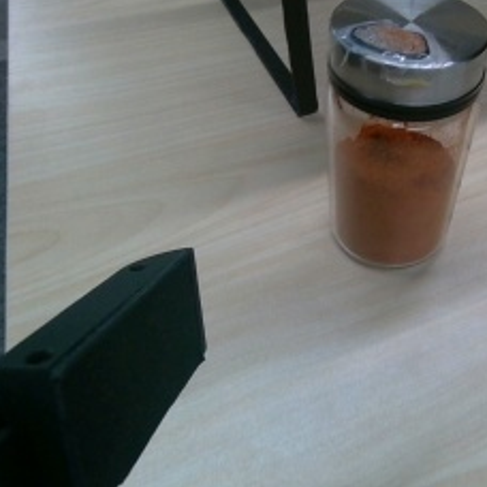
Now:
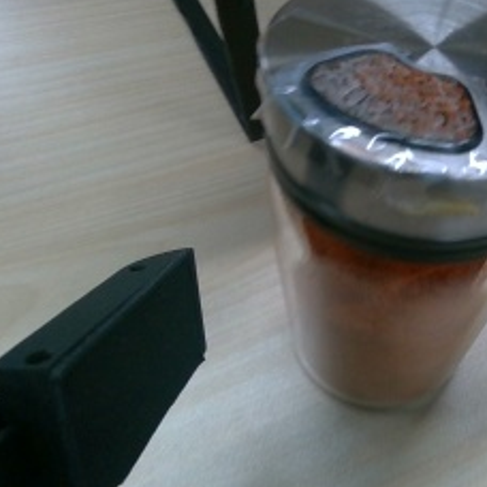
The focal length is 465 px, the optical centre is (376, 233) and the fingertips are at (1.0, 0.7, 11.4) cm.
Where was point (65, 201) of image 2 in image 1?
[174, 153]
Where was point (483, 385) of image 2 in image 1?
[463, 258]
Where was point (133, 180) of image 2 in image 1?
[219, 140]
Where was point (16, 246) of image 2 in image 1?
[145, 179]
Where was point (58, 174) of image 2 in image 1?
[168, 136]
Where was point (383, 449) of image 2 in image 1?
[389, 293]
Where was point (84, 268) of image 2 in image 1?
[193, 191]
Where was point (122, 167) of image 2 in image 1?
[211, 132]
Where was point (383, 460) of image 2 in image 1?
[390, 299]
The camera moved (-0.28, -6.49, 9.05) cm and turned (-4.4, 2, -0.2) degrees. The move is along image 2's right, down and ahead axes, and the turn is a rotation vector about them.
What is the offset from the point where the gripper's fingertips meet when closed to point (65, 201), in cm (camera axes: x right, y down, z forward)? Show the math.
Match in image 1: (174, 153)
Lens distortion: small
Corrected for the turn = (174, 153) rotated by (4.4, -2, 0.2) degrees = (151, 113)
Parallax in y = 113 - 201 = -88 px
Pixels from centre = 113 - 233 = -120 px
Depth = (focal length * move down - pixels from centre * move ahead) / parallax = (465 * (-6.49) - (-120) * 9.05) / (-88) = (-3017.85 - (-1086)) / (-88) = -1931.85 / (-88) = 22.0 cm
Right of the camera ~ -14.9 cm
Down from the camera ~ -1.5 cm
Offset = (right, down, depth) - fingertips = (-14.9, -1.5, 22.0) - (1.0, 0.7, 11.4) = (-15.9, -2.2, 10.6) cm
Between the fingers? no
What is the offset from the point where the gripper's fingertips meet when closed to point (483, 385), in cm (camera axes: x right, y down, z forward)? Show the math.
Match in image 1: (463, 258)
Lens distortion: small
Corrected for the turn = (463, 258) rotated by (4.4, -2, 0.2) degrees = (446, 222)
Parallax in y = 222 - 385 = -163 px
Pixels from centre = 222 - 233 = -11 px
Depth = (focal length * move down - pixels from centre * move ahead) / parallax = (465 * (-6.49) - (-11) * 9.05) / (-163) = (-3017.85 - (-99.55)) / (-163) = -2918.3 / (-163) = 17.9 cm
Right of the camera = (x - centre x) * depth / focal length = (483 - 376) * 17.9 / 465 = 4.1 cm
Down from the camera = (y - centre y) * depth / focal length = (385 - 233) * 17.9 / 465 = 5.9 cm
Offset = (right, down, depth) - fingertips = (4.1, 5.9, 17.9) - (1.0, 0.7, 11.4) = (3.1, 5.2, 6.5) cm
Between the fingers? no
